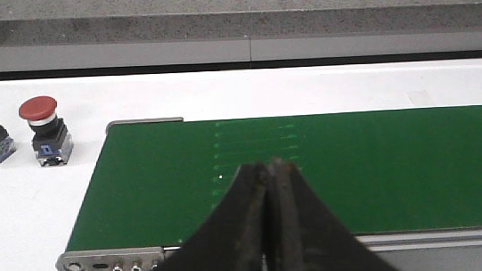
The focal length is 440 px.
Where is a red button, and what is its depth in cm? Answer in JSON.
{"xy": [40, 107], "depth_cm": 47.5}
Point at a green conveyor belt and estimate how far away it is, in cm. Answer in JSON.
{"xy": [450, 167], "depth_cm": 39.9}
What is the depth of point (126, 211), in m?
0.368
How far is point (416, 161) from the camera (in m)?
0.405
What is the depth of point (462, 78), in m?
0.626
